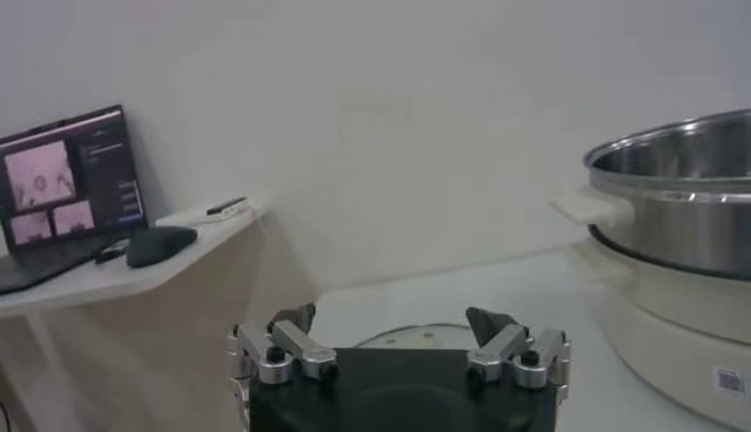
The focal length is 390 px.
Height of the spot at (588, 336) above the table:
0.0 centimeters
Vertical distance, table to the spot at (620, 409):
0.0 centimeters
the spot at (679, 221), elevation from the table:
20.2 centimeters
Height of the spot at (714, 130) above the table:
20.9 centimeters
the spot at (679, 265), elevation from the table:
16.6 centimeters
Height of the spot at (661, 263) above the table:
16.4 centimeters
